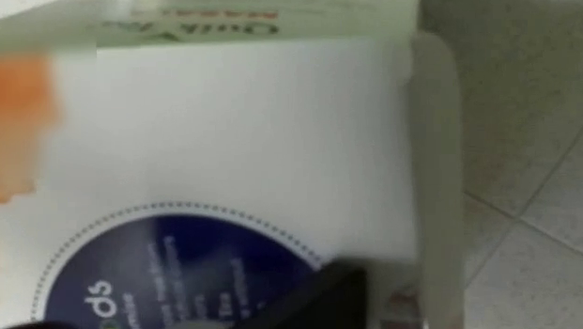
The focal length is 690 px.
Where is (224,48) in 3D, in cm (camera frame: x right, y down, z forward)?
(-1.1, -2.0, 12.4)

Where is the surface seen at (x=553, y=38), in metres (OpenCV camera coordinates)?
(0.090, -0.043, 0.228)

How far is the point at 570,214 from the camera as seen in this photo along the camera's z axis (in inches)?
10.04

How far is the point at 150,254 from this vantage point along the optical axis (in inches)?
5.73

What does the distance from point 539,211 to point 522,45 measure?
0.066 metres

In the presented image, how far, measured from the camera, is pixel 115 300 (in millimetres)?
152

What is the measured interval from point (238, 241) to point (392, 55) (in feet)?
0.163

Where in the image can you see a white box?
[217, 142]

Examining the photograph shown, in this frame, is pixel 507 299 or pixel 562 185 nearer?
pixel 562 185

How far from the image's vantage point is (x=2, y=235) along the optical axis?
0.488 ft

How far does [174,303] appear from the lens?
0.150m

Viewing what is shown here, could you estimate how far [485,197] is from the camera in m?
0.259

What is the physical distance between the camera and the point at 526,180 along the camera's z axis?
25.2cm

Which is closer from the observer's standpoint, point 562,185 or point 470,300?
point 562,185

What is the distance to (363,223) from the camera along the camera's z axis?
13.6 cm

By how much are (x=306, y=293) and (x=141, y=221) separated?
0.126ft

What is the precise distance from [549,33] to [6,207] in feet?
0.574
